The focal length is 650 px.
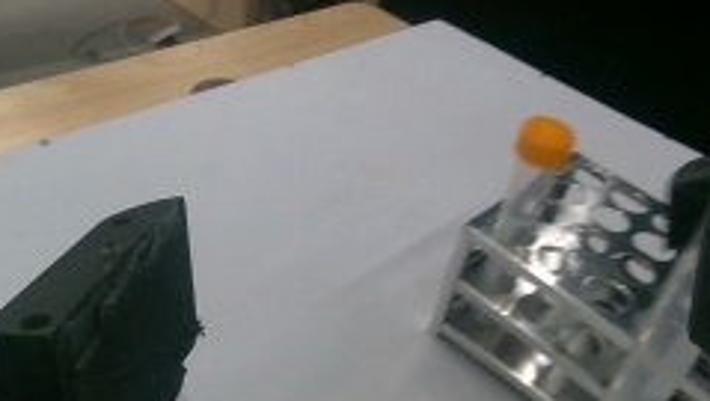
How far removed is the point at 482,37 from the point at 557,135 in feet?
3.916

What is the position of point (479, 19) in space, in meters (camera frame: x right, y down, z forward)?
(0.264, -0.380, 1.363)

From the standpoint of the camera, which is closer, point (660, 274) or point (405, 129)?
point (660, 274)

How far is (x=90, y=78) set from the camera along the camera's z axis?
0.503 m

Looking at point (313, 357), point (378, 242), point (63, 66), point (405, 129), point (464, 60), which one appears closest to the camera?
point (313, 357)

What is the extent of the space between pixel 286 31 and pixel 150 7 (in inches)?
67.60

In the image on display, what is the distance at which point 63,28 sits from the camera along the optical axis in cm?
196.5

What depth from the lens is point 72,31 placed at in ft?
6.404

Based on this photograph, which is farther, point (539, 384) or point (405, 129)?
point (405, 129)

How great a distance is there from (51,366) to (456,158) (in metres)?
0.405

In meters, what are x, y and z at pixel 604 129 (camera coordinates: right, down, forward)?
(0.204, -0.058, 0.522)

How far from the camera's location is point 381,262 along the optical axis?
36.0 cm

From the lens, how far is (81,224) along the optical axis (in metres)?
0.348

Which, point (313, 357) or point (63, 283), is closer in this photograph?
point (63, 283)

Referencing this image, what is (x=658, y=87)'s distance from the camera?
1.097m

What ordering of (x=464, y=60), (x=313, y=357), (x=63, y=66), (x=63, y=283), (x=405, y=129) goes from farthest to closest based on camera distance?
(x=63, y=66)
(x=464, y=60)
(x=405, y=129)
(x=313, y=357)
(x=63, y=283)

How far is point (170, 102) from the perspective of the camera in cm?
45.3

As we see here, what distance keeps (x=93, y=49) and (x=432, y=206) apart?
1.736 meters

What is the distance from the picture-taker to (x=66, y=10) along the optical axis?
206.0 cm

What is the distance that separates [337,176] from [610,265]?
0.193 m

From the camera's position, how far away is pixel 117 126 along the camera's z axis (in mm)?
422

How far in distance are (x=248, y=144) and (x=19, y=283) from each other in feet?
0.552

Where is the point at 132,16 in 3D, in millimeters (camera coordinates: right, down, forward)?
(-703, -583, 2091)
